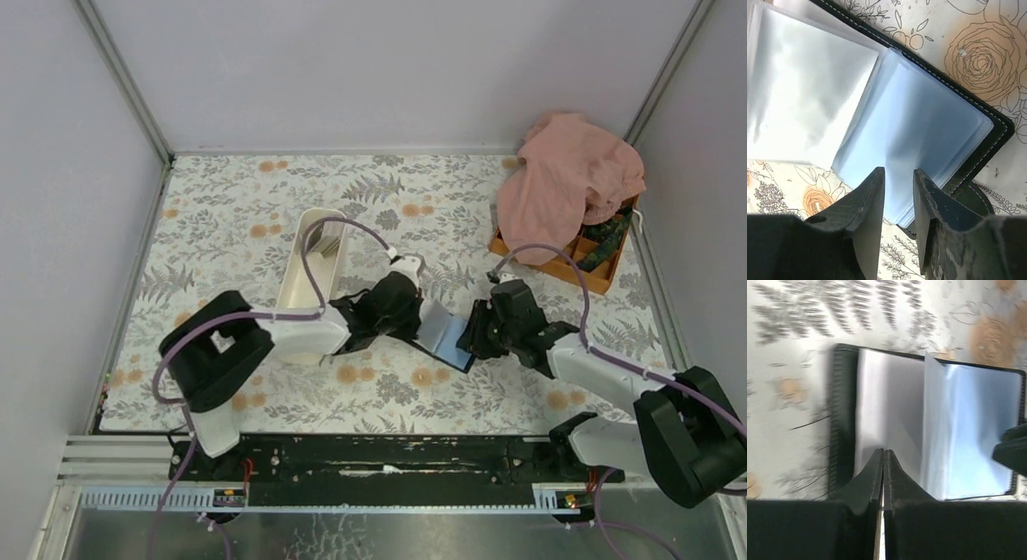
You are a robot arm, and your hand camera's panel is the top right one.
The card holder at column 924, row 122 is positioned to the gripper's right.
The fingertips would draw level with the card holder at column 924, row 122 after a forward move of 1.9 centimeters.
